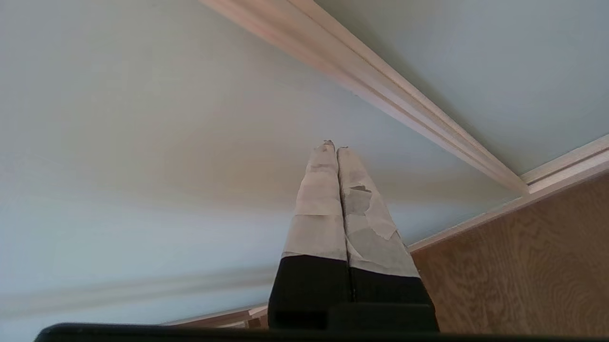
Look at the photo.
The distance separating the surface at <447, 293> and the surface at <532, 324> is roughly 19.0 centimetres.
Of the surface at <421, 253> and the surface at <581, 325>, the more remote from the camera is the surface at <421, 253>.
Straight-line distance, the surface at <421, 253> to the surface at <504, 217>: 24.0 centimetres.
